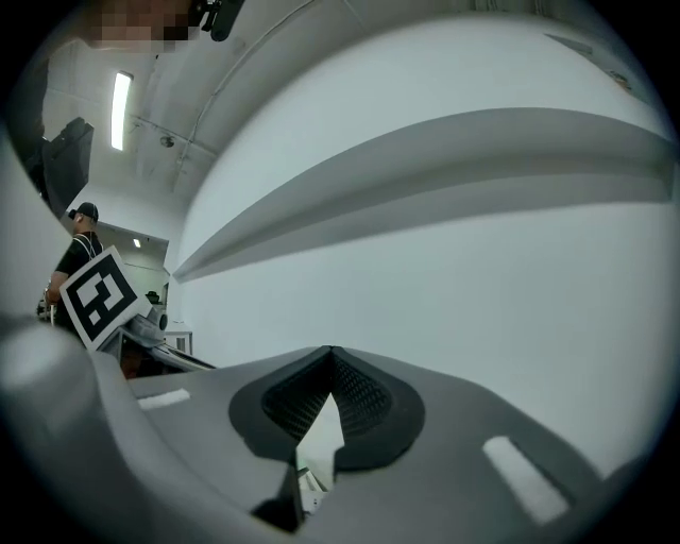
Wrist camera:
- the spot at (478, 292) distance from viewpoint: 10.8 inches
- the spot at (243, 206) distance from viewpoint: 22.4 inches
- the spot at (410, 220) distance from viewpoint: 15.1 inches
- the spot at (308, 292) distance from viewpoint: 20.4 inches
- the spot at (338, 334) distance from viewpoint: 17.1 inches
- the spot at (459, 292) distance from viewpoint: 11.7 inches
